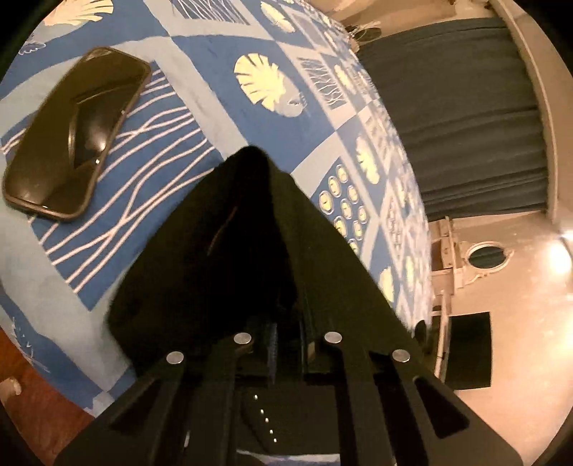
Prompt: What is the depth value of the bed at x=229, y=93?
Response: about 19.3 cm

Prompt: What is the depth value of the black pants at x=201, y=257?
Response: about 13.8 cm

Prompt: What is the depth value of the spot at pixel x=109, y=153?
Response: about 10.3 cm

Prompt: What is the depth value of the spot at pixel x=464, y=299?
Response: about 193.0 cm

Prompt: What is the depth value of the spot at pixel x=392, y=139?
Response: about 95.9 cm

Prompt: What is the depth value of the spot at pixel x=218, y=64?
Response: about 18.5 cm

